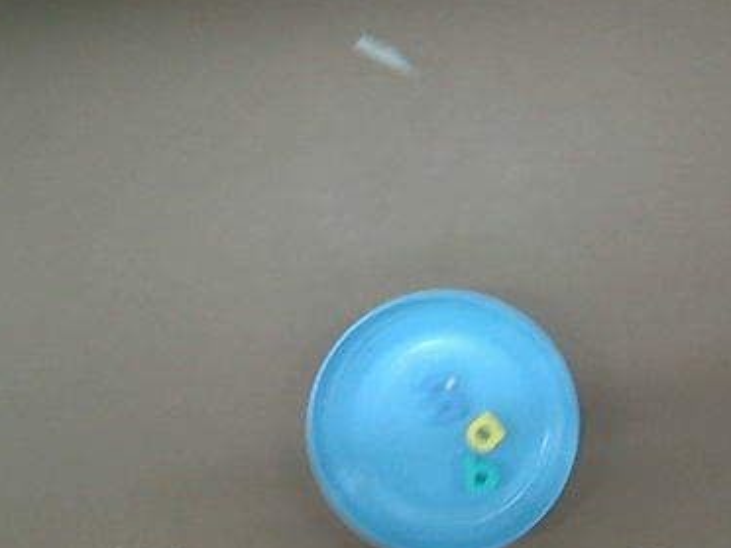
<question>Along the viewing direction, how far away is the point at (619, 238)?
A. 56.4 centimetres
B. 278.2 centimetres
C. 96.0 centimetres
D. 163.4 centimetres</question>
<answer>A.</answer>
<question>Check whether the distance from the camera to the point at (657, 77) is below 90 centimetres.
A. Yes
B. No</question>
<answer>A.</answer>
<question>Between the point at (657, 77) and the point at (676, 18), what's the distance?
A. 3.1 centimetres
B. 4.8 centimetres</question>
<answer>B.</answer>
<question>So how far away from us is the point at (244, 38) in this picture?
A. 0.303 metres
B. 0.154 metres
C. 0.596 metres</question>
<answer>C.</answer>
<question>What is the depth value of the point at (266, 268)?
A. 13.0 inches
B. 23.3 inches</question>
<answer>B.</answer>
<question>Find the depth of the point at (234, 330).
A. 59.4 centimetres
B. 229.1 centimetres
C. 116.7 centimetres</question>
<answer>A.</answer>
